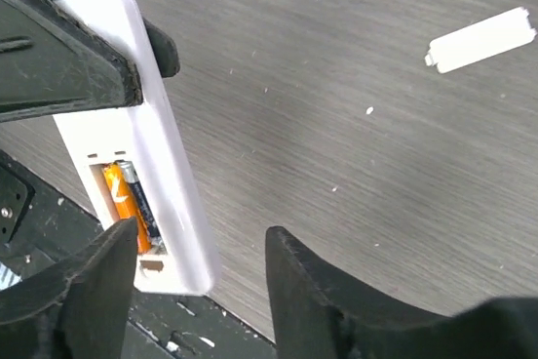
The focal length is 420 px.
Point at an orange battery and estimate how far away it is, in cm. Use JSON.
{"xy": [118, 186], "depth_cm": 17.1}
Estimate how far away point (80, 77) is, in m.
0.13
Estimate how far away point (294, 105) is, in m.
0.33
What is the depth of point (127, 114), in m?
0.15
